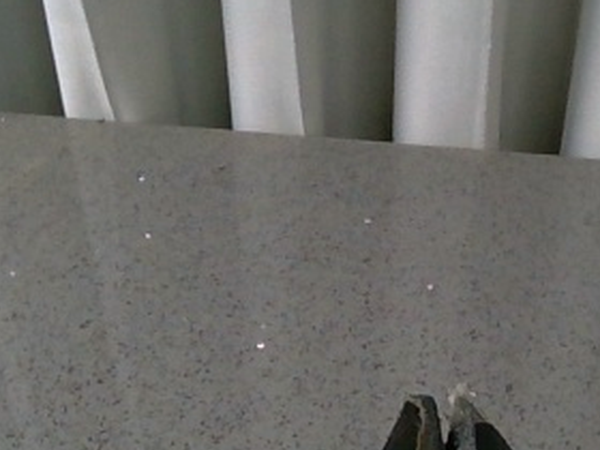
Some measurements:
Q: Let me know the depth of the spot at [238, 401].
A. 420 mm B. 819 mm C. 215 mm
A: A.
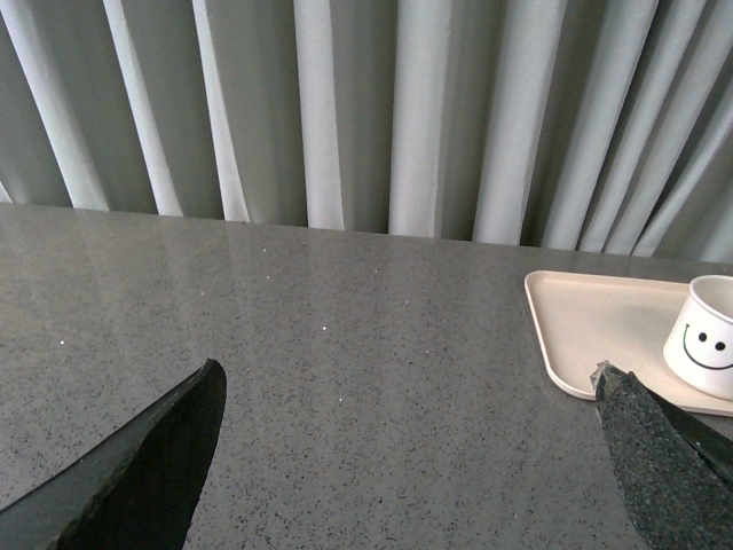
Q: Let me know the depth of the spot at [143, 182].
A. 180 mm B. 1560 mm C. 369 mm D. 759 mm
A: D.
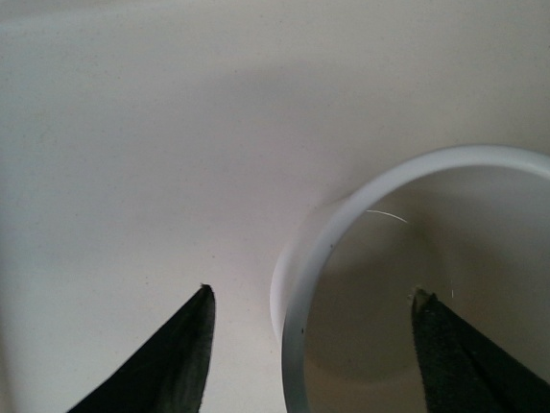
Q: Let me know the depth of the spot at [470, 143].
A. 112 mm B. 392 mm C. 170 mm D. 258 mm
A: C.
